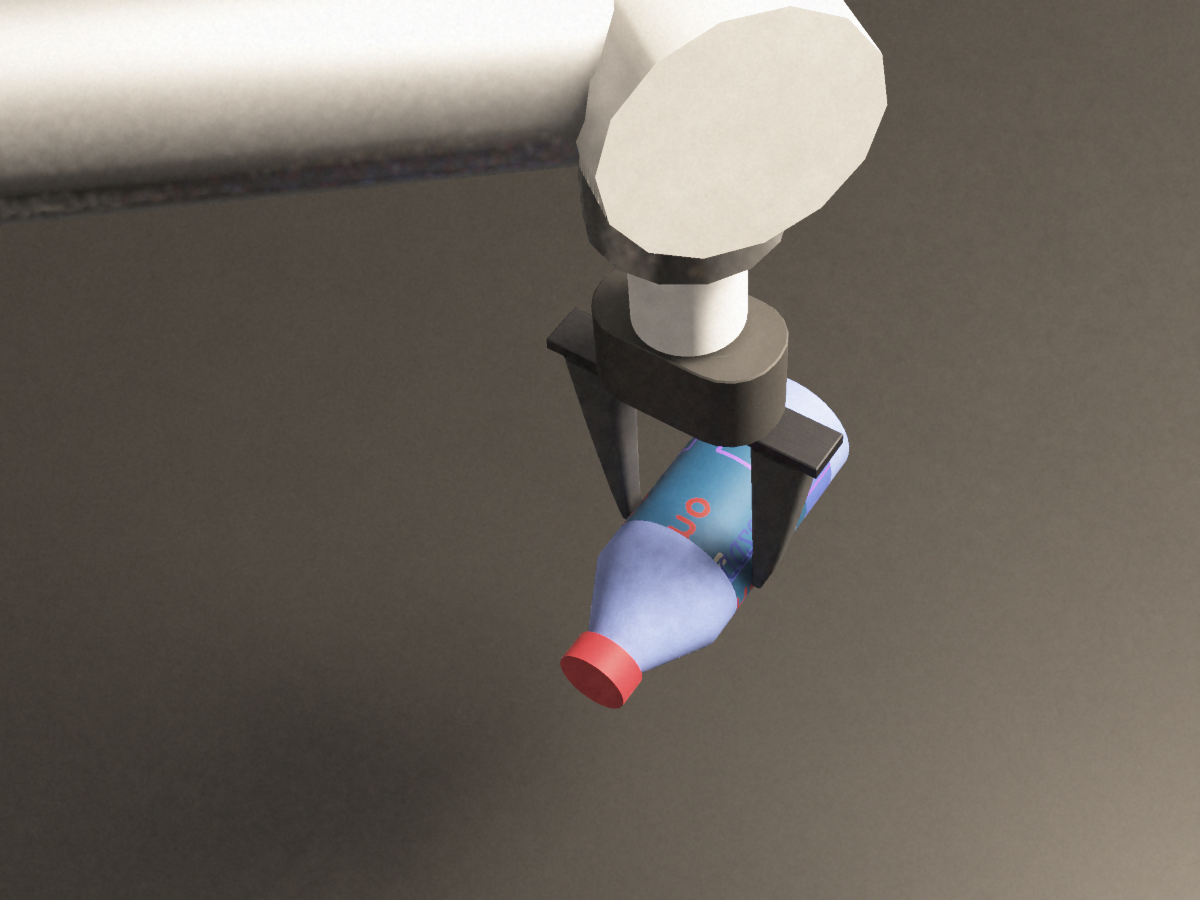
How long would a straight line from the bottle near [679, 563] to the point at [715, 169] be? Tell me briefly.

About 0.230 m, straight-line.

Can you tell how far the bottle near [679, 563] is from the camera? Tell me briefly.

It's roughly 0.688 m from the lens.

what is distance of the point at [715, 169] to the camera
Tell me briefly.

Close to 0.493 m.

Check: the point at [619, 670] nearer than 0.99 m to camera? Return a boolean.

true

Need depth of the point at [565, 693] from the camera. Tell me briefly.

Estimated at 0.941 m.

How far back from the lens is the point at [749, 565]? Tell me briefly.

Approximately 0.706 m.

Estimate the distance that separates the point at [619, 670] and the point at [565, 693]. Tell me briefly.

I get 0.267 m.

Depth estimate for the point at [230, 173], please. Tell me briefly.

Around 0.453 m.

